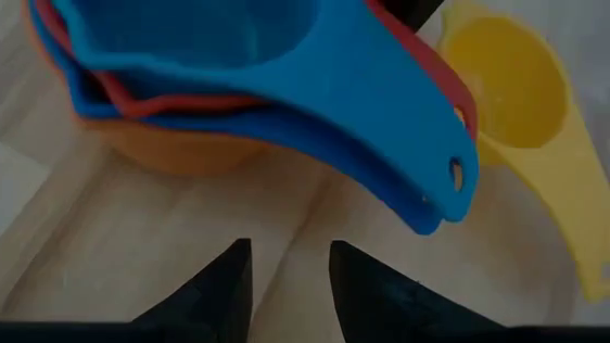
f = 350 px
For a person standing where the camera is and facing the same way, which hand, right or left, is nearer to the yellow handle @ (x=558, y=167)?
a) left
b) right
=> b) right
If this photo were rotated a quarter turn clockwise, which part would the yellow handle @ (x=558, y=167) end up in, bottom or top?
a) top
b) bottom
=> b) bottom
